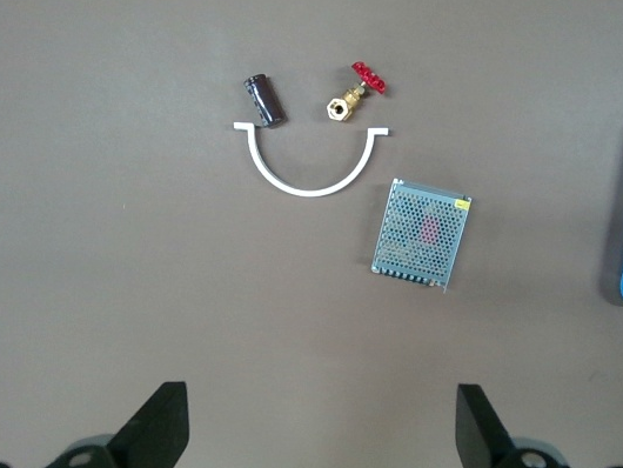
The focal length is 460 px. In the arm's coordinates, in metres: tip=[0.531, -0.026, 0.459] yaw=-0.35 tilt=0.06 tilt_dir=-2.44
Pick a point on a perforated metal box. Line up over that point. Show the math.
Perforated metal box: pixel (423, 216)
Spot straight below the gripper: (353, 234)
Error right in the image ≈ 0.092 m
Error up in the image ≈ 0.026 m
Image right, in the arm's axes = (cos(yaw), sin(yaw)) = (cos(-0.35), sin(-0.35)) = (0.939, -0.343)
Image up, in the arm's axes = (-sin(yaw), cos(yaw)) = (0.343, 0.939)
Move = error right * image right + error up * image up = 0.092 * (0.939, -0.343) + 0.026 * (0.343, 0.939) = (0.095, -0.007) m
Target = tip + move = (0.531, -0.026) + (0.095, -0.007) = (0.626, -0.033) m
Distance to move = sqrt(0.095^2 + (-0.007)^2) = 0.095 m
Lined up to begin with (within 0.02 m)? 0.095 >= 0.02, so no
